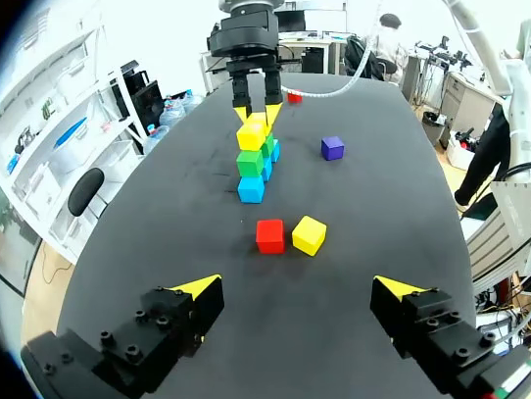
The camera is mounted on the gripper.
Q1. How wide does the yellow cube located at 308,235 measure?
1: 8 cm
2: 4 cm
3: 5 cm
A1. 2

Q2. open gripper how much for the red cube located at 270,233?
1: 6 cm
2: 3 cm
A2. 2

Q3. how far between the red cube located at 270,233 and the yellow cube located at 308,235
1: 6 cm
2: 10 cm
3: 4 cm
4: 3 cm
A3. 3

Q4. which of the purple cube located at 331,144 and the red cube located at 270,233 does the camera see from farther away
1: the purple cube
2: the red cube
A4. 1

